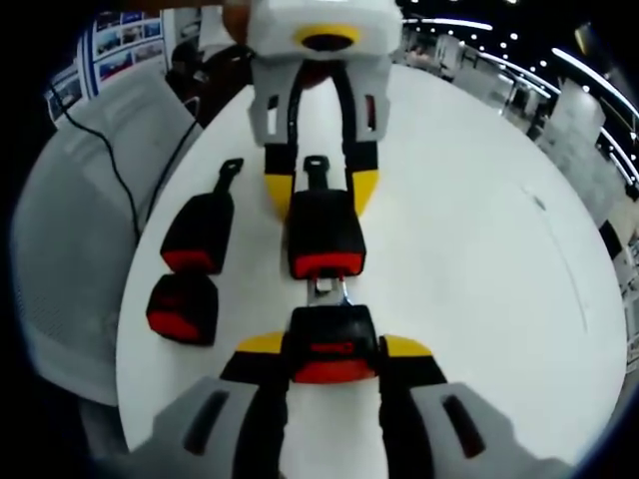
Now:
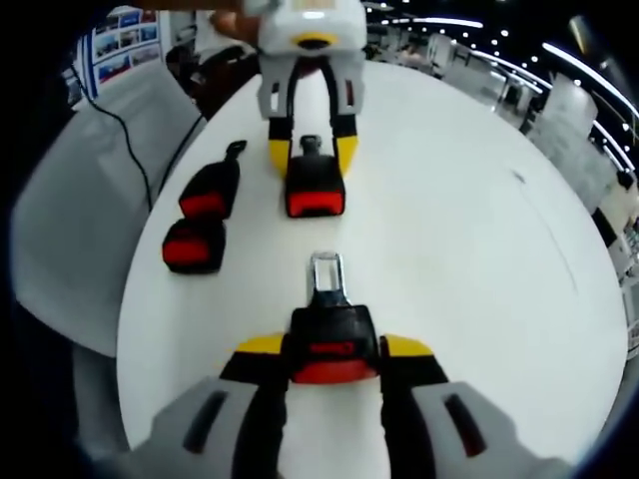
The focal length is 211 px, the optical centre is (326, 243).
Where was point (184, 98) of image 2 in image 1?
[176, 102]
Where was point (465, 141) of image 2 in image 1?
[486, 160]
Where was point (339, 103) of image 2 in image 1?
[358, 126]
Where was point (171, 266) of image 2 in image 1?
[160, 334]
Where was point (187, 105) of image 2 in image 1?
[180, 110]
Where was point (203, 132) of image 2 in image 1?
[194, 146]
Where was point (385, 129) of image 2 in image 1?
[404, 147]
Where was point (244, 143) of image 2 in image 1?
[240, 162]
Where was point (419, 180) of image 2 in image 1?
[445, 218]
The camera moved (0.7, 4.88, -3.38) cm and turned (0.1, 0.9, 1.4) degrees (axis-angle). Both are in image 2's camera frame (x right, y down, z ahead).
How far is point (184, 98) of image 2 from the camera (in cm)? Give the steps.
In image 1: (176, 102)
Lens distortion: too large to triangulate
Depth by eye ≈ 26.4 cm
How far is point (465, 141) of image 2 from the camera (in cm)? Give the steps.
In image 1: (486, 160)
Lens distortion: too large to triangulate
Depth by eye ≈ 33.9 cm
